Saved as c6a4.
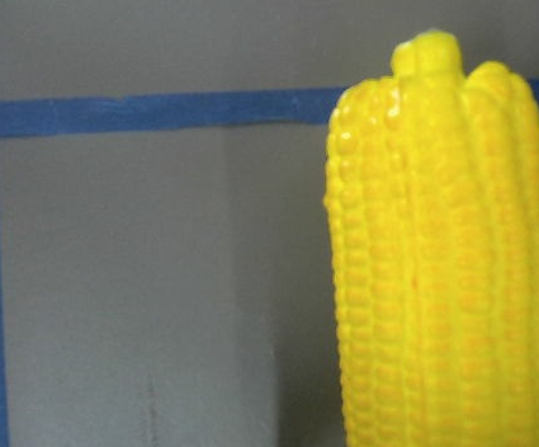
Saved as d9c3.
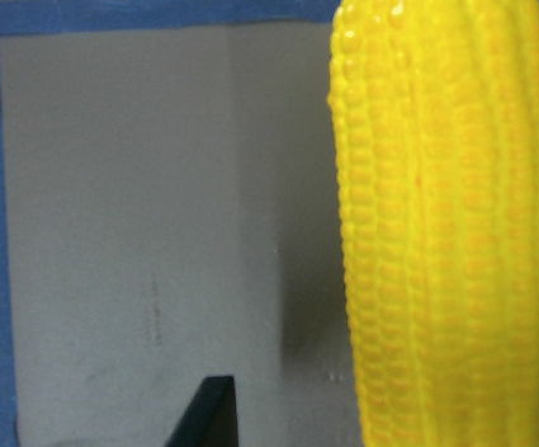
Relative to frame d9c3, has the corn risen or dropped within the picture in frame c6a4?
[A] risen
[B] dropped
B
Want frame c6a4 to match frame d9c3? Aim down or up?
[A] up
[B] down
B
